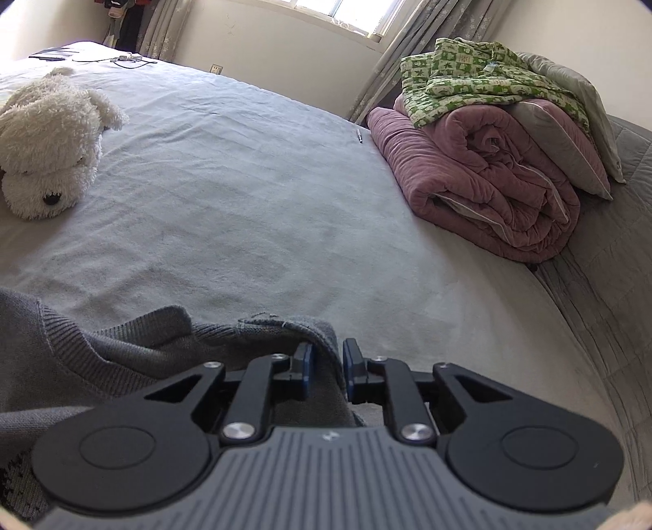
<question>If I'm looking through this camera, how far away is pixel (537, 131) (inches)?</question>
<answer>19.2 in or so.</answer>
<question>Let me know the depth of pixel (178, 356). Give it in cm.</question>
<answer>About 14.3 cm.</answer>
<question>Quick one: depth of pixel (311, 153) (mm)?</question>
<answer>That's 593 mm.</answer>
